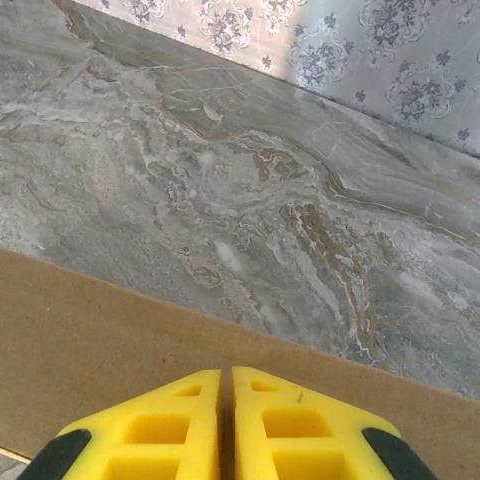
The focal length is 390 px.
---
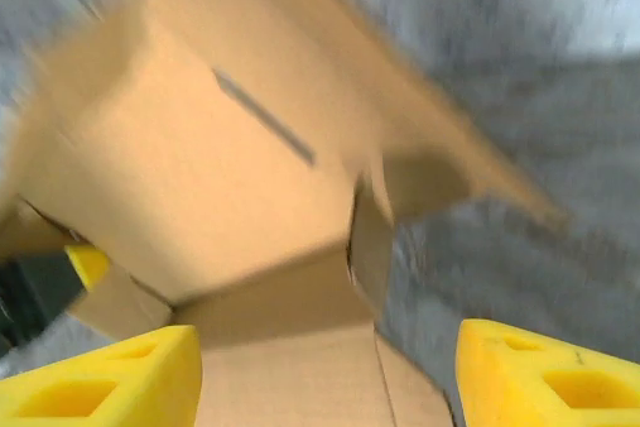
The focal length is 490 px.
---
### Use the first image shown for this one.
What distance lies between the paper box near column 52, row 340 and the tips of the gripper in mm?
Looks like 58 mm.

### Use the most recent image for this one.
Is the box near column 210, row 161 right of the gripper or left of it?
For the box near column 210, row 161, it's left.

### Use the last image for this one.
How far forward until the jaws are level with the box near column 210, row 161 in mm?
Roughly 160 mm.

